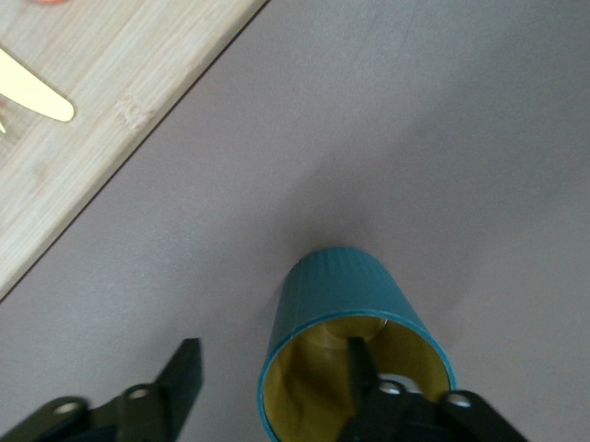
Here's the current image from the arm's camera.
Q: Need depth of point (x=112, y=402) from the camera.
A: Maybe 11.0 centimetres.
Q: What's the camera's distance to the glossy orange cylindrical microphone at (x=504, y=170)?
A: I can't spot any glossy orange cylindrical microphone.
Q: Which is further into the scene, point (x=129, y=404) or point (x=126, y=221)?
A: Point (x=126, y=221) is further.
